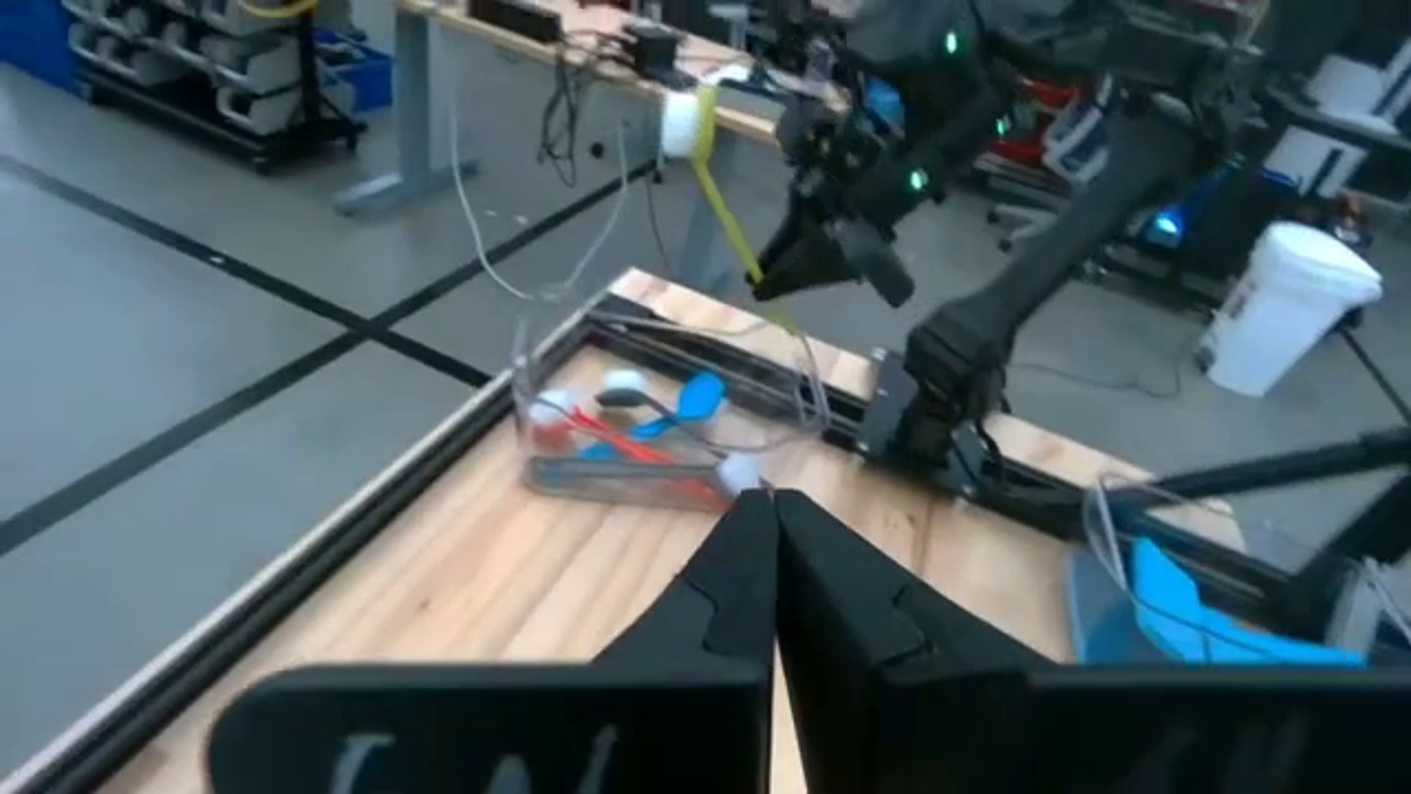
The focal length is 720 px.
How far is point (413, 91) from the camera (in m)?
2.563
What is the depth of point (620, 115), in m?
3.629
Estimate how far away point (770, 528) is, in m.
0.090
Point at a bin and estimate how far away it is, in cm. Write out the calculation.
Position in the image: (1310, 279)
Endpoints: (1246, 269), (1310, 345)
Size in the image = sqrt((1310 - 1246)^2 + (345 - 269)^2) = 99 px
Actual size ≈ 39.6 cm
Distance from the camera = focal length * actual size / size in the image = 720 * 39.6 / 99 = 288.0 cm
